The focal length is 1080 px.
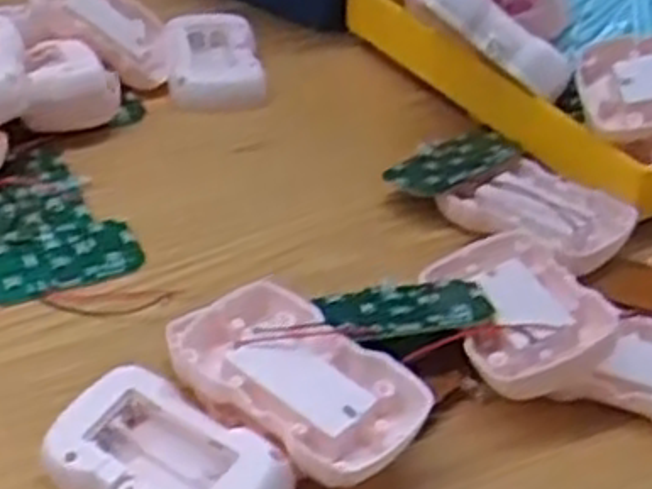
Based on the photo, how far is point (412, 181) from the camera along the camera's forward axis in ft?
1.72

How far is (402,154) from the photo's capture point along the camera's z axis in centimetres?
55.4

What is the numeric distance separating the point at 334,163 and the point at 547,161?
10.7 centimetres

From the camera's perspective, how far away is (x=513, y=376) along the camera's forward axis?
1.360ft

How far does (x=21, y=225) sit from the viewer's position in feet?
1.62

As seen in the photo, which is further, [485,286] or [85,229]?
[85,229]

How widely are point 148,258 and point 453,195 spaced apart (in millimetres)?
146

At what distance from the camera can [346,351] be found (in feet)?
1.31

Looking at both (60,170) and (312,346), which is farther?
(60,170)

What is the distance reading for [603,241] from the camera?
0.50m

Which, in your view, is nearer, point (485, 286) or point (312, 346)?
point (312, 346)

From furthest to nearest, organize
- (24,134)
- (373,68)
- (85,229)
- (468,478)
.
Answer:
(373,68), (24,134), (85,229), (468,478)

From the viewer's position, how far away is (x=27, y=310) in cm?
45.5

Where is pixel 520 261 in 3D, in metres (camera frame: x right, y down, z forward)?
(0.082, 0.007, 0.459)

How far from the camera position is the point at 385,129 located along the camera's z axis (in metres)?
0.58

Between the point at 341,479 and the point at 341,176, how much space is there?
0.707ft

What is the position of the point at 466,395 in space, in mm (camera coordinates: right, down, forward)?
(56, 60, 430)

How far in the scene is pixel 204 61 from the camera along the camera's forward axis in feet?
2.00

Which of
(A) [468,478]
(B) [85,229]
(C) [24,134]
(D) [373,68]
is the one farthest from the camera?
(D) [373,68]

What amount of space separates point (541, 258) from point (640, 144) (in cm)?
10.0

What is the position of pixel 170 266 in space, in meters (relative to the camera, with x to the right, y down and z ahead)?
(-0.070, 0.010, 0.482)

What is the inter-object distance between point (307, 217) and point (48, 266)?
12.2 cm

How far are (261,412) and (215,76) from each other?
272 mm
